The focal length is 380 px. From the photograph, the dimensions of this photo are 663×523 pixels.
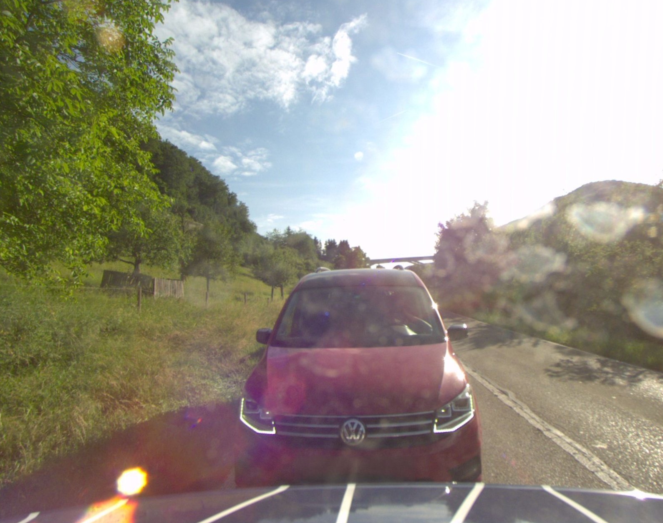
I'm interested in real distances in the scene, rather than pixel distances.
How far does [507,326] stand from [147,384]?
12206 millimetres

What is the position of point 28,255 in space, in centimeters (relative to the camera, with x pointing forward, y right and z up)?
(735, -552, 7)

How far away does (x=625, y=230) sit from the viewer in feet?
56.0

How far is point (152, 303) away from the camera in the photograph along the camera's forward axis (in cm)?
1277

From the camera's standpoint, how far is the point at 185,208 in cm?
3507

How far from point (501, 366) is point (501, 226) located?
27595 mm

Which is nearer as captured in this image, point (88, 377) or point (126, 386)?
point (88, 377)

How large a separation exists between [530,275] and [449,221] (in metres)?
16.7

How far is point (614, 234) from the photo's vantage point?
17.3 meters

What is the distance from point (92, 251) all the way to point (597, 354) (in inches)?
447

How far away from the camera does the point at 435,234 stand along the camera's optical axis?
107 feet

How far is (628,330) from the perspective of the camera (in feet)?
34.7

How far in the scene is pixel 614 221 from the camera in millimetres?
18083

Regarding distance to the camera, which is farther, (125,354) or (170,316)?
(170,316)

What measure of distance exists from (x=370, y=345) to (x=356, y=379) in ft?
4.99

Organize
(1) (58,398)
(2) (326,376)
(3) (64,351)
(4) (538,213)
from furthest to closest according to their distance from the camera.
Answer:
(4) (538,213), (3) (64,351), (1) (58,398), (2) (326,376)

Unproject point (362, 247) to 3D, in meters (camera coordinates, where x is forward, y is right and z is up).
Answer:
(67.66, 5.76, 2.20)

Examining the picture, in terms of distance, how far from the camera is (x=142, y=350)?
7.55m

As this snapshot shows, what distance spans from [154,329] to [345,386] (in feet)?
24.3

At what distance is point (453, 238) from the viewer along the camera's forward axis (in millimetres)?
30875

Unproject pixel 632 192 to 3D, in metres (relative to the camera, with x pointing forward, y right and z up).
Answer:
(16.56, 13.55, 3.06)

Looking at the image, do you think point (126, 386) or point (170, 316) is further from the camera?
point (170, 316)

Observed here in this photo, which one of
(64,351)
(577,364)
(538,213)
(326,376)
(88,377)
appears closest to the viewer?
(326,376)
